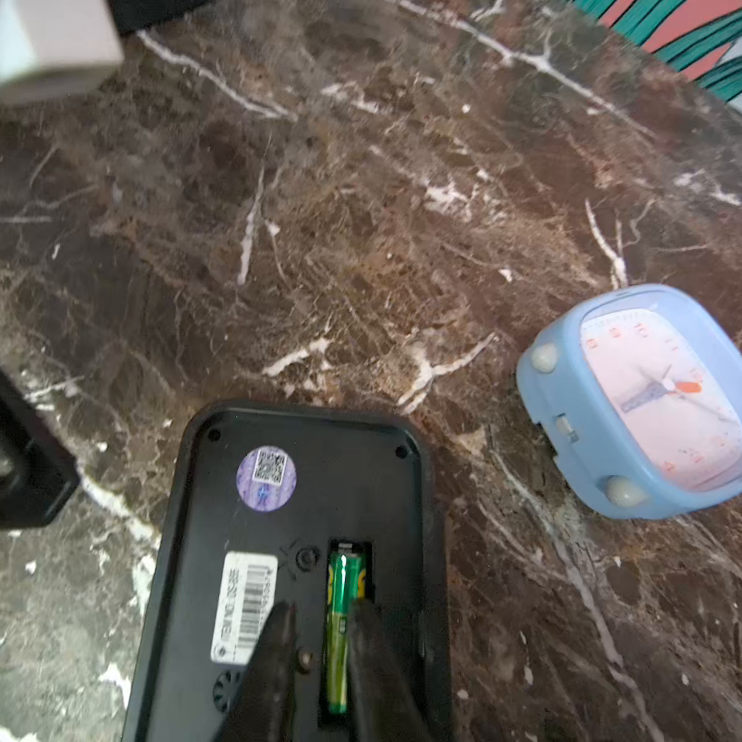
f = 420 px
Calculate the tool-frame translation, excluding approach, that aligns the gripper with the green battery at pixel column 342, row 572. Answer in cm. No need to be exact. 1 cm right, then 4 cm down
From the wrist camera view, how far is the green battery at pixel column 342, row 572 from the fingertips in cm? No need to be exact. 6 cm
